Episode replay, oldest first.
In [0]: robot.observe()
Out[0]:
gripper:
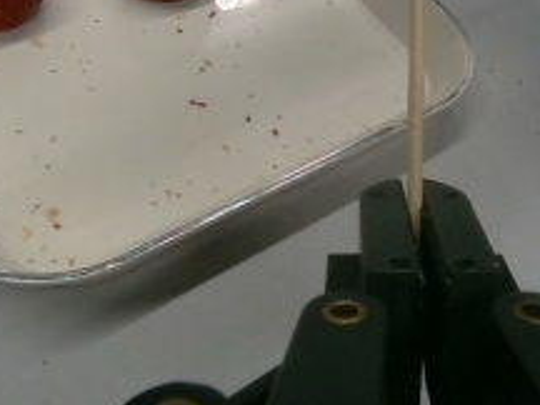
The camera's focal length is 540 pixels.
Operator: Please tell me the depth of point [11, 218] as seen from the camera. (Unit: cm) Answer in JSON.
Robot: {"result_cm": 14.0}
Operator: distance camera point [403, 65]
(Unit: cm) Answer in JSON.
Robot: {"result_cm": 17.7}
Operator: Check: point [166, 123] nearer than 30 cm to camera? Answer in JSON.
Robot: {"result": true}
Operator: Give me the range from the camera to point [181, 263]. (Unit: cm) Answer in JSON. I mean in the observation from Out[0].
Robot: {"result_cm": 13.8}
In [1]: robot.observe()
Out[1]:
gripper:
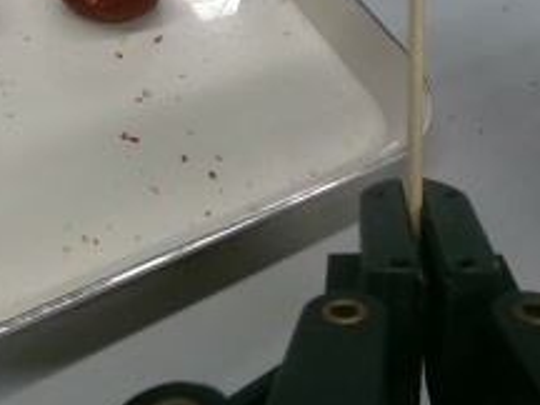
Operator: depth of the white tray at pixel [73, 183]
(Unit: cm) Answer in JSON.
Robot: {"result_cm": 14.2}
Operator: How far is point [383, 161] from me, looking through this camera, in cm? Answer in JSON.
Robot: {"result_cm": 13.9}
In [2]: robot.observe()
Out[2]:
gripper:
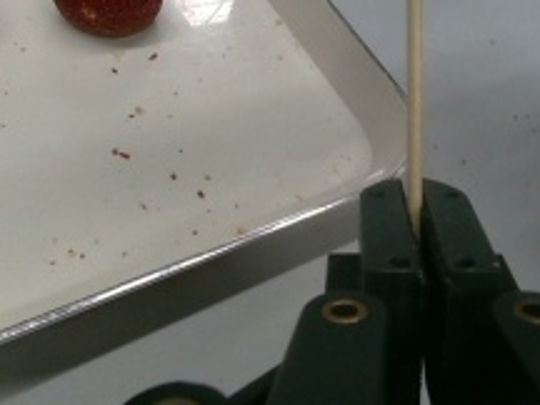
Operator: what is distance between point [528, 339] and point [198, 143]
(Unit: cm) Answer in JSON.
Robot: {"result_cm": 11.7}
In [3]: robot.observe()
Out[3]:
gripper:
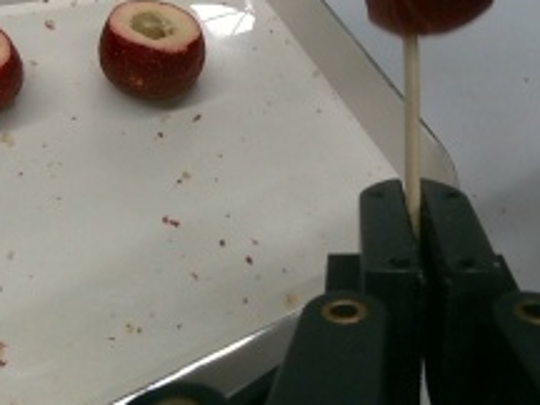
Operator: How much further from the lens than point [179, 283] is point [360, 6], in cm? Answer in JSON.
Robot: {"result_cm": 8.6}
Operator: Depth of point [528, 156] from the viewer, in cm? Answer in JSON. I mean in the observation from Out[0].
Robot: {"result_cm": 16.3}
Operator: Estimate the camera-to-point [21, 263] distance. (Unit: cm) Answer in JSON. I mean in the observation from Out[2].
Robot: {"result_cm": 13.3}
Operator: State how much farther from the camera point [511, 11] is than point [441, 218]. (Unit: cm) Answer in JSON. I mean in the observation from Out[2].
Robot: {"result_cm": 16.2}
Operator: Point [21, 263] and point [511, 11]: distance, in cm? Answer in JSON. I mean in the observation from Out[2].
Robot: {"result_cm": 23.1}
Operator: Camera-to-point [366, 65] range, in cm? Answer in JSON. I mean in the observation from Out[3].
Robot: {"result_cm": 18.4}
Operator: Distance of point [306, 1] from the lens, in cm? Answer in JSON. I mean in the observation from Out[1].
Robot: {"result_cm": 18.8}
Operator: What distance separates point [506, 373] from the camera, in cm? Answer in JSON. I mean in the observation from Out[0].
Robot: {"result_cm": 6.2}
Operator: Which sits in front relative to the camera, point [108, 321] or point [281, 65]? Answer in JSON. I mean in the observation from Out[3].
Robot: {"result": "point [108, 321]"}
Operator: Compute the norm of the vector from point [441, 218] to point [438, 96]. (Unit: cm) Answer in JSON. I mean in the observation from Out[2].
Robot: {"result_cm": 13.0}
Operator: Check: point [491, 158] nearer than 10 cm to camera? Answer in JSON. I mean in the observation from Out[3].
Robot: {"result": false}
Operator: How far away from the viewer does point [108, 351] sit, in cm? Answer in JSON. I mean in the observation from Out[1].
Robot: {"result_cm": 12.3}
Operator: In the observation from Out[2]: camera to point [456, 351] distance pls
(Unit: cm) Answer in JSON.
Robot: {"result_cm": 7.2}
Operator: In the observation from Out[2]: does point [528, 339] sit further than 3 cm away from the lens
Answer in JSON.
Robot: {"result": true}
